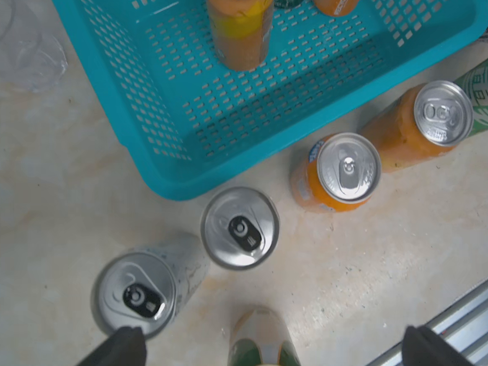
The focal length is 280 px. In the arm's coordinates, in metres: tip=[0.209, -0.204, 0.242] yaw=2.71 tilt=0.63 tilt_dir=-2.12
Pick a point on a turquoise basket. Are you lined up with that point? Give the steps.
Turquoise basket: pixel (201, 120)
Spot straight below the gripper: (246, 252)
Offset right in the image ≈ -0.055 m
Offset up in the image ≈ 0.142 m
Image right, in the arm's axes = (cos(yaw), sin(yaw)) = (cos(2.71), sin(2.71)) = (-0.908, 0.418)
Image up, in the arm's axes = (-sin(yaw), cos(yaw)) = (-0.418, -0.908)
Move = offset right · image right + offset up · image up = -0.055 · (-0.908, 0.418) + 0.142 · (-0.418, -0.908) = (-0.009, -0.152) m
New position = tip + move = (0.209, -0.204) + (-0.009, -0.152) = (0.200, -0.356) m
Distance to move = √((-0.009)² + (-0.152)²) = 0.152 m
Lined up (within 0.02 m)? 0.152 ≥ 0.02, so no
